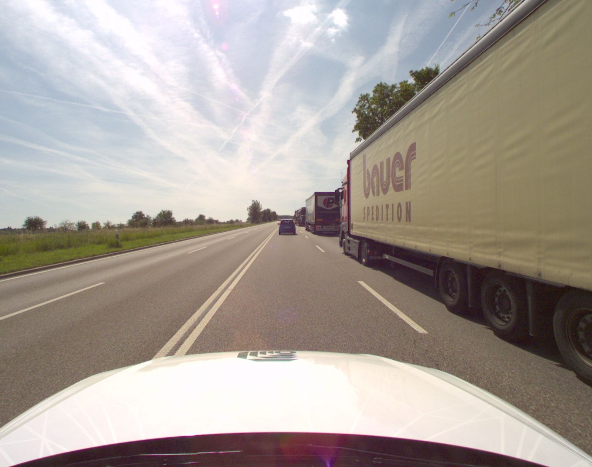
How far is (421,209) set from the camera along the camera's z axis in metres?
7.16

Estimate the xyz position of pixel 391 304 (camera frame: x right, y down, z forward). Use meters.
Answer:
(1.65, 1.22, 6.64)

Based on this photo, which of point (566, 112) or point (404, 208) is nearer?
point (566, 112)

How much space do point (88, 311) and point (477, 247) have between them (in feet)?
20.3

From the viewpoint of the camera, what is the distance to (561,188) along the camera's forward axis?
3722mm

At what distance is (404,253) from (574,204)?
6.15 meters

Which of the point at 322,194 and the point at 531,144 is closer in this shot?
the point at 531,144

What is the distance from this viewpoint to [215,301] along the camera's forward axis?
651 cm

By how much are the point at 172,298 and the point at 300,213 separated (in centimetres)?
6754

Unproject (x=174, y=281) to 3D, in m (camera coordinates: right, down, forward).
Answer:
(-3.10, 1.20, 8.92)

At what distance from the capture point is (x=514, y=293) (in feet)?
15.2

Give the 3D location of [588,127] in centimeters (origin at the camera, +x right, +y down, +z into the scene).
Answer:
(254, -93, 339)

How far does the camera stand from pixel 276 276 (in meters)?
9.68

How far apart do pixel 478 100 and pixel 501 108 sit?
22.2 inches

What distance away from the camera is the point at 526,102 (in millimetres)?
4130

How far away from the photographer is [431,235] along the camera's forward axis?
22.0 ft

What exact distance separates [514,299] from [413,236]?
300 cm

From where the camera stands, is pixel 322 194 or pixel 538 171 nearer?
pixel 538 171

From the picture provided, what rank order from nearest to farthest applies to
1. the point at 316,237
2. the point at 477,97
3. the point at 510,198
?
the point at 510,198 < the point at 477,97 < the point at 316,237

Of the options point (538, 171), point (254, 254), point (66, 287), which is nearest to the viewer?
point (538, 171)

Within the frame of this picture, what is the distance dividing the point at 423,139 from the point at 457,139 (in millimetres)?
1292

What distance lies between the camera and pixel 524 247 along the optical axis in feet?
14.0

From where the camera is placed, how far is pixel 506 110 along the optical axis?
448 cm
